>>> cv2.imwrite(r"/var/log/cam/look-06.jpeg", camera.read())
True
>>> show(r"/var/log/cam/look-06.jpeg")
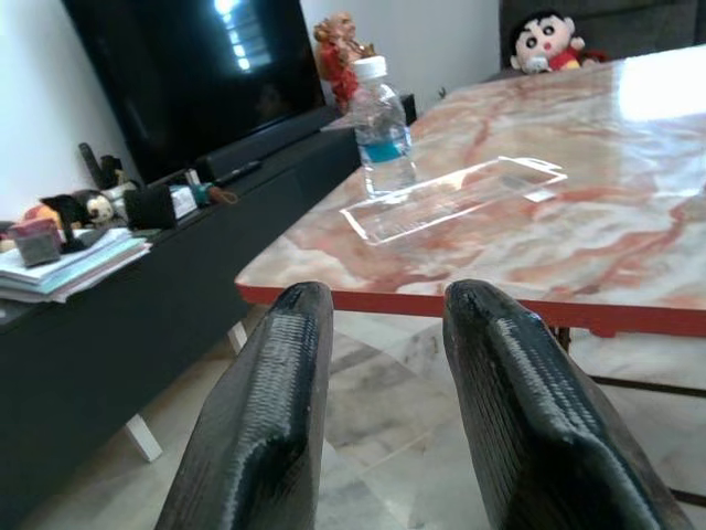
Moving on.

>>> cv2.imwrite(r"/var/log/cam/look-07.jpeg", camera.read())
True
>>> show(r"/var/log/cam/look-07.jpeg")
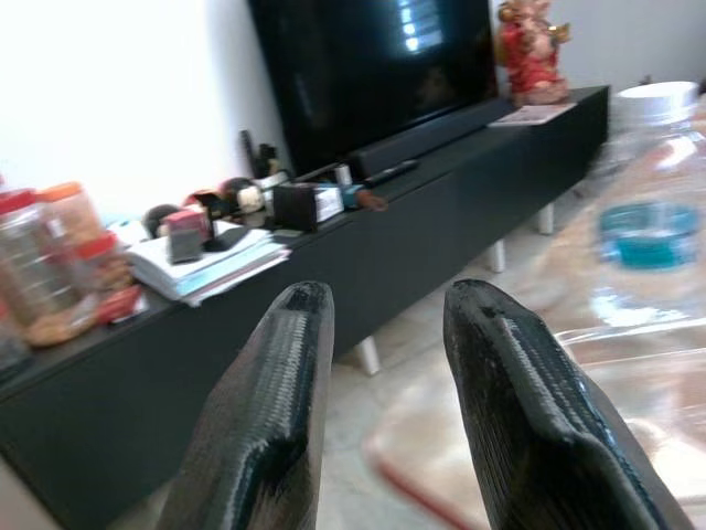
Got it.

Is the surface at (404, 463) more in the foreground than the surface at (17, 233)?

yes

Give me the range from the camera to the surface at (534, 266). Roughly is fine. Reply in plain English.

The depth at the surface at (534, 266) is 341mm.

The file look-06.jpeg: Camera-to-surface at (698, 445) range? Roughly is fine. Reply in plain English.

Measured from the camera, the surface at (698, 445) is 868mm away.

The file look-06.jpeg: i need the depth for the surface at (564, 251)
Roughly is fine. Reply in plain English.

From where the picture was taken, the surface at (564, 251) is about 311mm away.

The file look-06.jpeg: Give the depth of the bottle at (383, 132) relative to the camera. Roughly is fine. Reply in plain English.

The bottle at (383, 132) has a depth from the camera of 433mm.

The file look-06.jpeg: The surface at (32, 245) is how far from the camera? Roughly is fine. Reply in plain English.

The surface at (32, 245) appears at a camera distance of 869mm.

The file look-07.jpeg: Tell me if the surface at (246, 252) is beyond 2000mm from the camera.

no

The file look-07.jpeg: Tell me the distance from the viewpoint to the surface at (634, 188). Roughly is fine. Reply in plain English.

The z-distance from the camera to the surface at (634, 188) is 236mm.

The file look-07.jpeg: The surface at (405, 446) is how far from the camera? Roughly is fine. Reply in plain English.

The picture puts the surface at (405, 446) at a depth of 236mm.

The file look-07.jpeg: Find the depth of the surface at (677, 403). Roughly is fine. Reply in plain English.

The surface at (677, 403) appears at a camera distance of 213mm.

